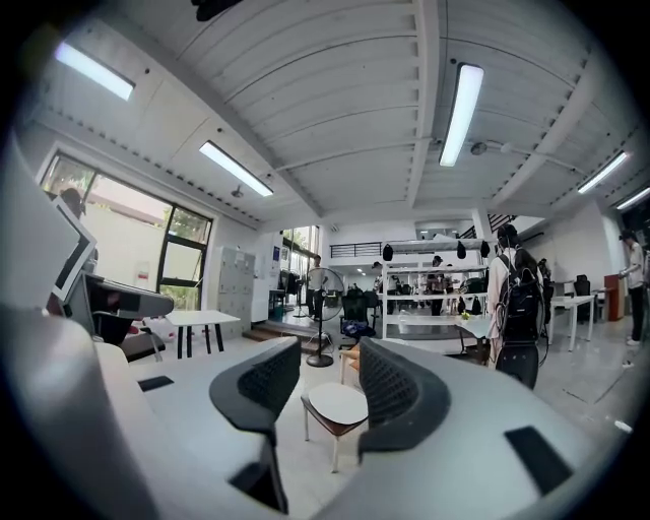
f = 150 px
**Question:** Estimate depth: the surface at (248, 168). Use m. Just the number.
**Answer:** 2.19

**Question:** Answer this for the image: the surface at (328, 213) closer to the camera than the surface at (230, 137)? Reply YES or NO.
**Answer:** NO.

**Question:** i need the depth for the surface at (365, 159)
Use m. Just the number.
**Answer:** 2.07

